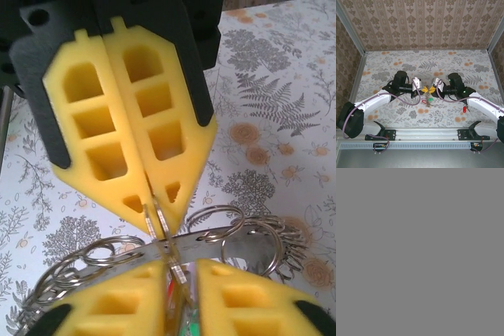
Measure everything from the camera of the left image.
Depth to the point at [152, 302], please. 64 mm
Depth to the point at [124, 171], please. 96 mm
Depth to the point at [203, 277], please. 75 mm
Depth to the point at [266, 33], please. 523 mm
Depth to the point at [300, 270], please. 254 mm
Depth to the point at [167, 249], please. 89 mm
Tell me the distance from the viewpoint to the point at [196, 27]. 120 mm
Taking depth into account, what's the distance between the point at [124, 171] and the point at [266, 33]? 543 mm
